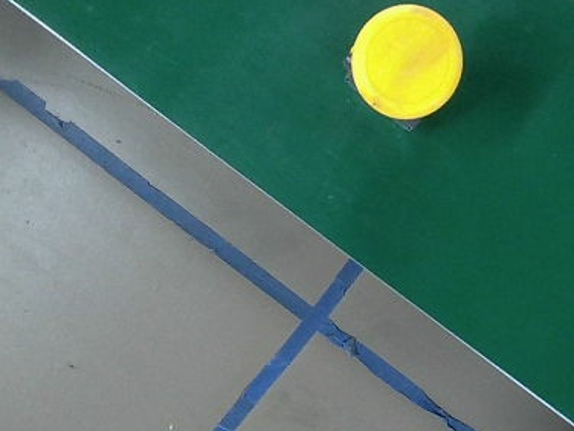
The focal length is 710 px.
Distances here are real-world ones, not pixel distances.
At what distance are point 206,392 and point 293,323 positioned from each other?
0.217 ft

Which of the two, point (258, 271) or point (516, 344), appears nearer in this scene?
point (516, 344)

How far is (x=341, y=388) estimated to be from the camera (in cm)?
40.9

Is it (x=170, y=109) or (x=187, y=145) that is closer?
(x=170, y=109)

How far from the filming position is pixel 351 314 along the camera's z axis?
0.404m

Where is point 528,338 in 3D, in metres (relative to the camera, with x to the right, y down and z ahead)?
(0.113, 0.058, 0.324)

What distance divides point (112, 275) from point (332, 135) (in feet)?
0.547

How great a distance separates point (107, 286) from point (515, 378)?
231 millimetres

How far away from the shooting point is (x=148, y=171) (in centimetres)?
40.6

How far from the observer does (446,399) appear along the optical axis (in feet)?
1.325

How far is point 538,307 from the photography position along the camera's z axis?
322 millimetres

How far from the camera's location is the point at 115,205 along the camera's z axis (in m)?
0.410

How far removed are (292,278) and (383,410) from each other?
9.4 cm

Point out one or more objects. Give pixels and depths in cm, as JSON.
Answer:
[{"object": "yellow button", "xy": [406, 61], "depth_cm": 28.0}]

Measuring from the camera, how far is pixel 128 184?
16.07 inches

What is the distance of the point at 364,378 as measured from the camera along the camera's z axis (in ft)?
1.335

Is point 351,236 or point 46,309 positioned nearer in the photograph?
point 351,236

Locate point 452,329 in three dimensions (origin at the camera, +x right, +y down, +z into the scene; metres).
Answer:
(0.077, 0.053, 0.326)
